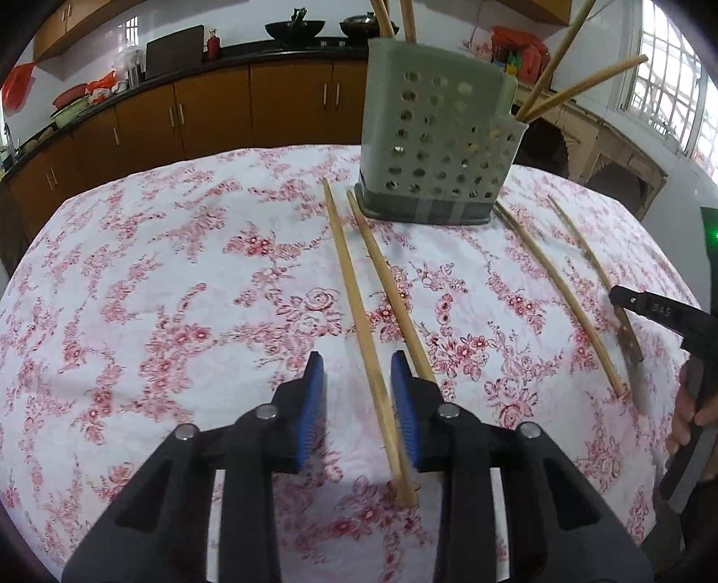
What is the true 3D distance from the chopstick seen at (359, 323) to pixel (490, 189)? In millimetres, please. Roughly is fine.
Approx. 167 millimetres.
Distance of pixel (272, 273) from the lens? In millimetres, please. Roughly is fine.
Approx. 175 millimetres.
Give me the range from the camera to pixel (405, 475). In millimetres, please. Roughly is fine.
Approx. 104 millimetres.
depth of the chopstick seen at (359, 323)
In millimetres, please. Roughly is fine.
Approx. 155 millimetres.
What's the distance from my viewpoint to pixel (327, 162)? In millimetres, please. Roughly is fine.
Approx. 287 millimetres.
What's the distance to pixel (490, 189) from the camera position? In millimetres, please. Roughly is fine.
Approx. 209 millimetres.
